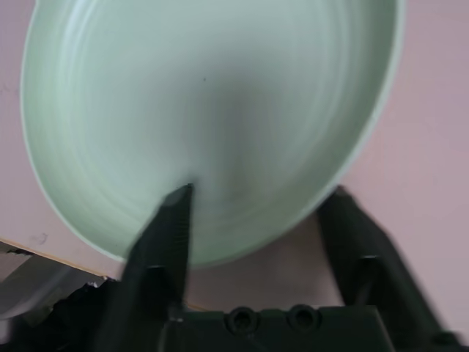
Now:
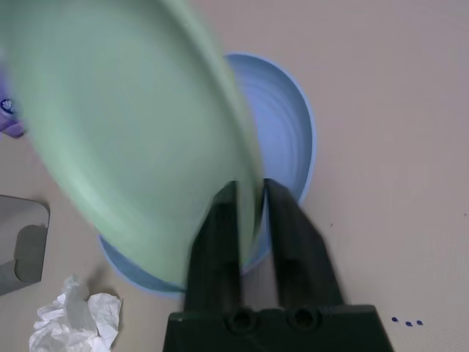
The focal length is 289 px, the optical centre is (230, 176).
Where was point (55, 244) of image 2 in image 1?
out of view
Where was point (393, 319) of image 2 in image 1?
out of view
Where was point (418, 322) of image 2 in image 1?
out of view
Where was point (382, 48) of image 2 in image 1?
out of view
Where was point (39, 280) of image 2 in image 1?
out of view
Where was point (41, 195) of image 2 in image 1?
out of view
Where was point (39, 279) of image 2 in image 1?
out of view
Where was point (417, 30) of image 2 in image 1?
out of view
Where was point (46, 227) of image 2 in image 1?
out of view
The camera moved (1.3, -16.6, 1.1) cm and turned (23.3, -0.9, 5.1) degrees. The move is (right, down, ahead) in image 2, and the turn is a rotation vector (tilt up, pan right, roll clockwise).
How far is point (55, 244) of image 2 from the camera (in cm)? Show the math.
Same point in image 1: out of view, so can't triangulate
Depth by eye ~ 28.1 cm
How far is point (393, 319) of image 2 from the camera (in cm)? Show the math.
Same point in image 1: out of view, so can't triangulate
Depth by eye ~ 14.1 cm
